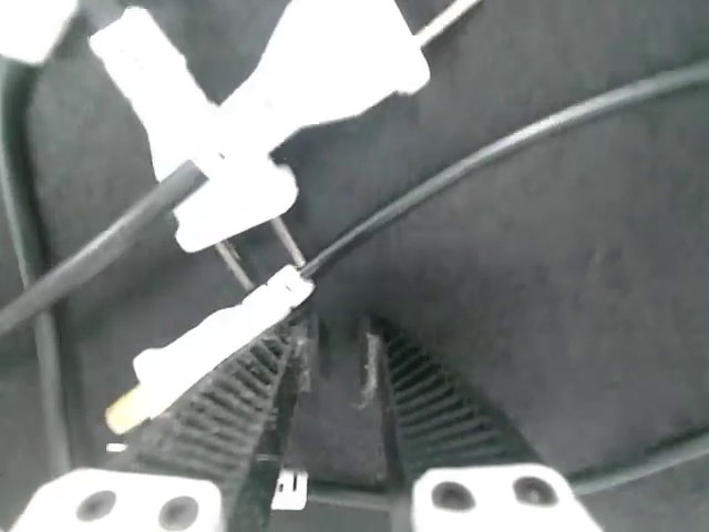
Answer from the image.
**Could you tell me how far apart the worktop at (x=577, y=256) and pixel (x=500, y=67) really are in centimeters?**
Approximately 4.4 cm.

**Camera distance of pixel (x=389, y=394) in centimeters?**
That's 10.0 cm.

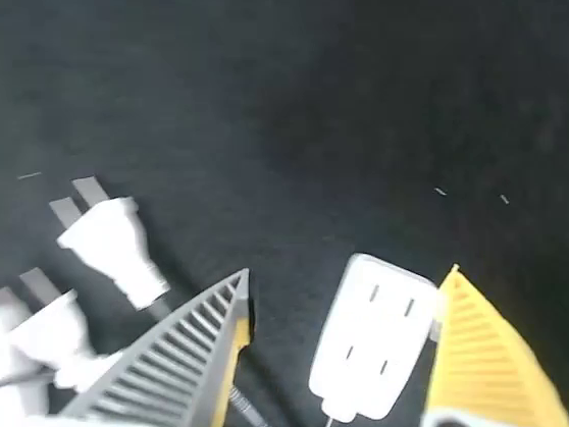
**Could you tell me how far apart pixel (x=309, y=367) and the white outlet socket at (x=374, y=336) really are in centimeters?**
Approximately 3.0 cm.

**Camera distance of the white outlet socket at (x=374, y=336) in centimeters?**
That's 15.7 cm.

